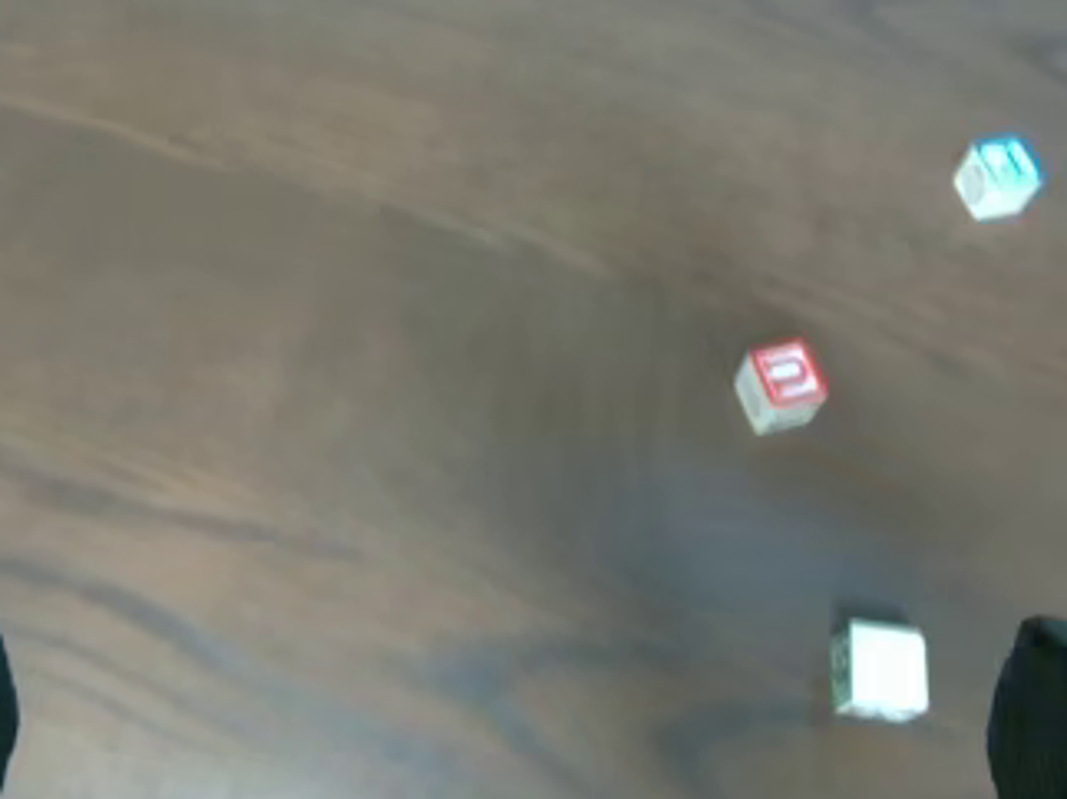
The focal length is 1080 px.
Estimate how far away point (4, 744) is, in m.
0.095
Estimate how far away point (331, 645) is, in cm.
46.9
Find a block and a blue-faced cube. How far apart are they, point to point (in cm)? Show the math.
Block: pixel (784, 391), depth ≈ 50.8 cm
Blue-faced cube: pixel (1002, 173), depth ≈ 57.9 cm
Offset in the image plane ≈ 17.7 cm
Depth offset = 57.9 - 50.8 = 7.1 cm
Distance = sqrt(offset in the image plane^2 + depth offset^2) = sqrt(17.7^2 + 7.1^2) = 19.1 cm
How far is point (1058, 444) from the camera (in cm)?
53.0
